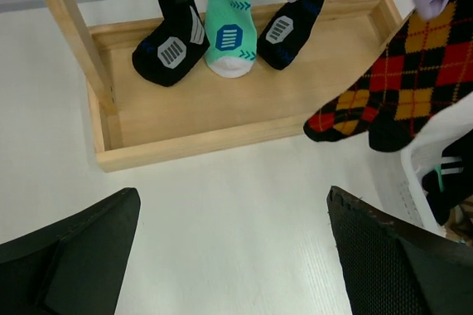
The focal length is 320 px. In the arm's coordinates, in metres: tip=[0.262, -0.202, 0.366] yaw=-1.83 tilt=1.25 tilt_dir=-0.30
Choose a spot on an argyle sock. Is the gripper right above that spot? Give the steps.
Argyle sock: at (434, 62)
Spot straight below the gripper: (203, 255)
Gap right in the image ≈ 0.147 m
Gap up in the image ≈ 0.107 m
Image right, in the arm's axes = (cos(yaw), sin(yaw)) = (cos(-1.83), sin(-1.83)) = (-0.256, -0.967)
Image up, in the arm's axes = (-sin(yaw), cos(yaw)) = (0.967, -0.256)
Move = gap right × image right + gap up × image up = 0.147 × (-0.256, -0.967) + 0.107 × (0.967, -0.256) = (0.066, -0.170) m
New position = tip + move = (0.262, -0.202) + (0.066, -0.170) = (0.328, -0.372) m
Distance to move = √(0.066² + (-0.170)²) = 0.182 m
Lined up (within 0.02 m)? 0.182 ≥ 0.02, so no
